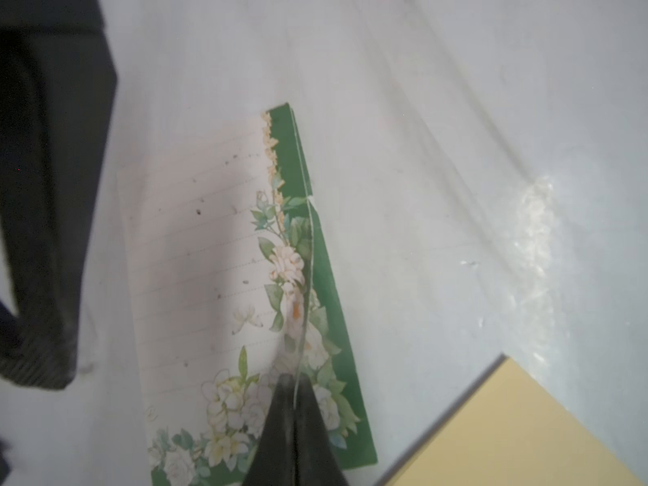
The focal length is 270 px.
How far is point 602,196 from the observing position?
9.7cm

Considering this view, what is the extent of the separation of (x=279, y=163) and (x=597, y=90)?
4.37 inches

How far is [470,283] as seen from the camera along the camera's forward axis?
0.324ft

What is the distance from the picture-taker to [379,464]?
97mm

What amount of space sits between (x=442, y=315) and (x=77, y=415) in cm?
15.4

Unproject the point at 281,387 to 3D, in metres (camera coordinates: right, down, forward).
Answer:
(-0.014, 0.042, 0.086)

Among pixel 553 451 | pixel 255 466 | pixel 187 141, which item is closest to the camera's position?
pixel 255 466

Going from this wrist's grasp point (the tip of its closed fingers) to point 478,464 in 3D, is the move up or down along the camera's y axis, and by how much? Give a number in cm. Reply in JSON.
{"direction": "down", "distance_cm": 1.8}

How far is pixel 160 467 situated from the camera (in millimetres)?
103

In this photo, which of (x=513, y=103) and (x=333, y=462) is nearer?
(x=333, y=462)

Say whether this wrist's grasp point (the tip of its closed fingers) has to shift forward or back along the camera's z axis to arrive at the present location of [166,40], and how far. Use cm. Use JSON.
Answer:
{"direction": "forward", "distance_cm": 2.5}

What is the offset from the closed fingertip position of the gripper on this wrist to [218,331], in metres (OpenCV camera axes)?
(-0.033, -0.015, 0.010)

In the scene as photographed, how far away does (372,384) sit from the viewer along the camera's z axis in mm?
99

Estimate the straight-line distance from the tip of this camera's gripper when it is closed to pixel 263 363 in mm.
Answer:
16

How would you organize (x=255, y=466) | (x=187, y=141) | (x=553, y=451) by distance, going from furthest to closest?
1. (x=187, y=141)
2. (x=553, y=451)
3. (x=255, y=466)

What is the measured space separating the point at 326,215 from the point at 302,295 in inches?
1.18

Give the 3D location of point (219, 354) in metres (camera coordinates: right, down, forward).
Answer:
(-0.042, 0.041, 0.105)

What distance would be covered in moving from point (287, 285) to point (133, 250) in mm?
71

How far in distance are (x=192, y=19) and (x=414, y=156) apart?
0.118 metres

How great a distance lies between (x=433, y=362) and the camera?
98 millimetres

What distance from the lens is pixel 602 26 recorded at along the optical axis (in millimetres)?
102

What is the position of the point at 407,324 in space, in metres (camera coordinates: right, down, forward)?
(0.029, 0.026, 0.100)

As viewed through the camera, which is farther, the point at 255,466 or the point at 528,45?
the point at 528,45

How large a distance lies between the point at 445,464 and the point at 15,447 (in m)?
0.179

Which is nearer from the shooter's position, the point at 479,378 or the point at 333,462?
the point at 333,462

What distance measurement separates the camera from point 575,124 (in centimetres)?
10.0

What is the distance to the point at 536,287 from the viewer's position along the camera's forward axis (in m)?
0.097
